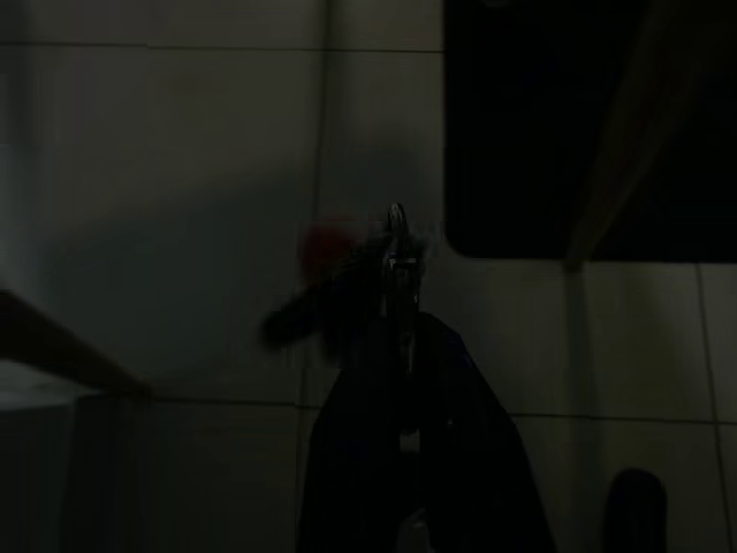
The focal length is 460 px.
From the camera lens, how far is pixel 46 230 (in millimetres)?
795

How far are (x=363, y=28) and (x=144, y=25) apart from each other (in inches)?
15.81

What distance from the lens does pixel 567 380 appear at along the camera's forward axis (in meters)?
0.657

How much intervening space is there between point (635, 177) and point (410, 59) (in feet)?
1.545

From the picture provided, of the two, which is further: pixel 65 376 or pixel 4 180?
pixel 4 180

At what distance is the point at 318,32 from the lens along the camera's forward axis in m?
0.800

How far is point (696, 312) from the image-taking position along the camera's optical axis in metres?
0.672

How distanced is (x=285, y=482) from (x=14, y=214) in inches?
26.26

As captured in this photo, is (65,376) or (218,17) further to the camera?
(218,17)

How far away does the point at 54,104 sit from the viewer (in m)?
0.825

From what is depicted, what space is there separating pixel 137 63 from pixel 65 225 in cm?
31.6

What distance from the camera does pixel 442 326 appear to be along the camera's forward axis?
0.305 ft

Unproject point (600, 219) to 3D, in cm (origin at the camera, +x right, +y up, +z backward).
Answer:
(26.3, 7.1, -52.2)

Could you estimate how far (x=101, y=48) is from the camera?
2.721 feet

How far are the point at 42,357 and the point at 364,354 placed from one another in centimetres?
42.6

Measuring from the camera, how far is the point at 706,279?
680 millimetres

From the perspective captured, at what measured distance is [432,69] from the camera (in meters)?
0.773

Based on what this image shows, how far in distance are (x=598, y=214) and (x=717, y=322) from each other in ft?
1.072

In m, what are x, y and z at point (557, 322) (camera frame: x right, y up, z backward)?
(0.276, -0.060, -0.673)

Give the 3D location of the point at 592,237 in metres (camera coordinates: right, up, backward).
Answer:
(0.274, 0.054, -0.565)
